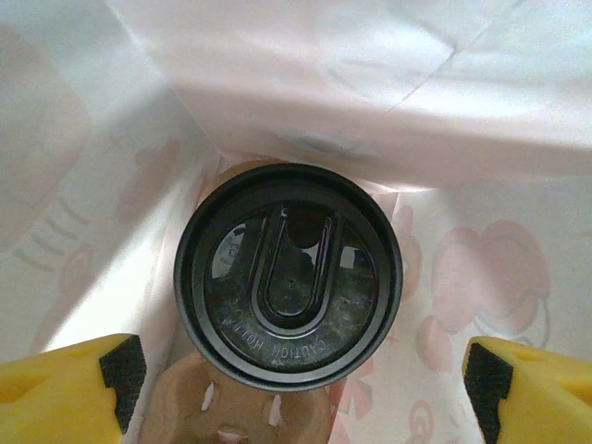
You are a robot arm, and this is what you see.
How far is the spot at pixel 117,362 from where the picture was taken?
1: 3.2 inches
2: 7.0 inches
3: 1.5 inches
4: 0.7 inches
=> 1
Distance, the spot at pixel 117,362 to the spot at pixel 487,414?
1: 7.4 inches
2: 1.6 inches
3: 16.2 inches
4: 3.4 inches
=> 4
please estimate depth for the spot at pixel 467,351
1: 2.2 inches
2: 1.3 inches
3: 6.1 inches
4: 3.6 inches
=> 4
How far away from the viewer does the spot at pixel 487,414 sit?
1: 3.2 inches
2: 1.5 inches
=> 1
Where along the depth axis is the spot at pixel 497,355, counting from the camera?
1: 4.4 inches
2: 6.2 inches
3: 3.0 inches
=> 3
